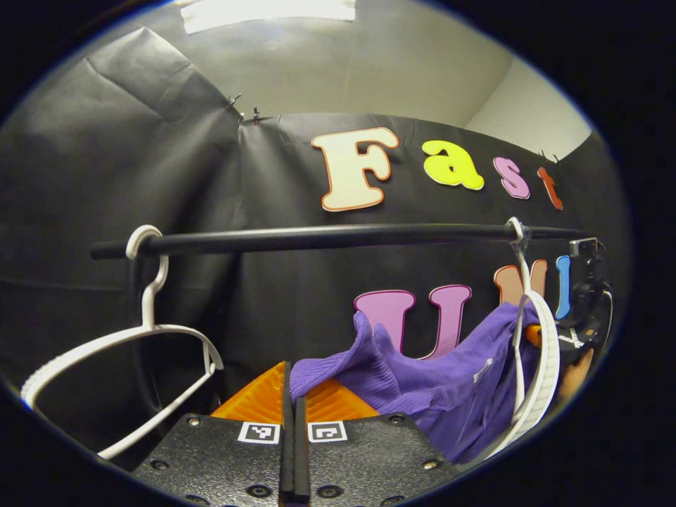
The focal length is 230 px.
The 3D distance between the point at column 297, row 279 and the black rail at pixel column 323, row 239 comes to 0.363 m.
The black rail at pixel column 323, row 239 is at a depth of 0.140 m.
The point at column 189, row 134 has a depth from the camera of 0.337 m.
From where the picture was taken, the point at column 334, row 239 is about 0.141 m away.
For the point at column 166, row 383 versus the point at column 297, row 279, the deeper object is the point at column 297, row 279.
